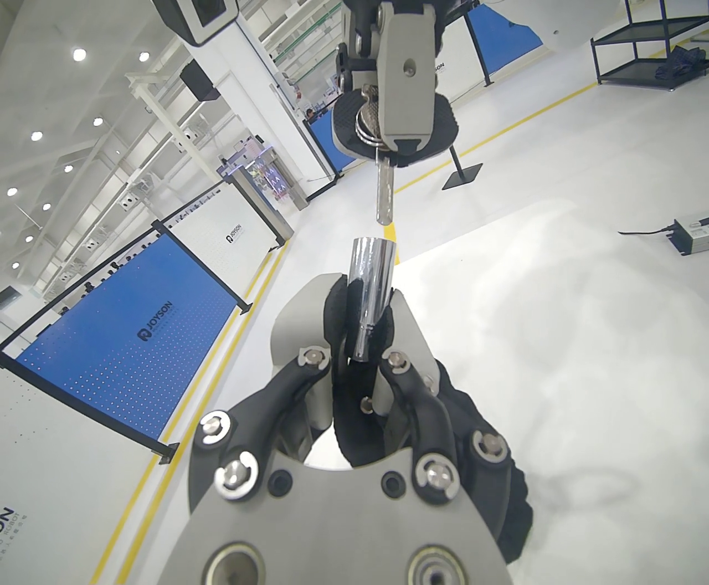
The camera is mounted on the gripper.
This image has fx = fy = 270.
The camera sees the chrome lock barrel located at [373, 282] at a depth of 0.10 m.
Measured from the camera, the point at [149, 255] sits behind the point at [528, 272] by 1.74 m.
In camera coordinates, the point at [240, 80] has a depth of 4.03 m.
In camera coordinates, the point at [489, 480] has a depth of 0.06 m.
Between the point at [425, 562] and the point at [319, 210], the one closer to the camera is the point at [425, 562].
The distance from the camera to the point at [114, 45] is 3.78 m.
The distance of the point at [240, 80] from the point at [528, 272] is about 5.30 m.
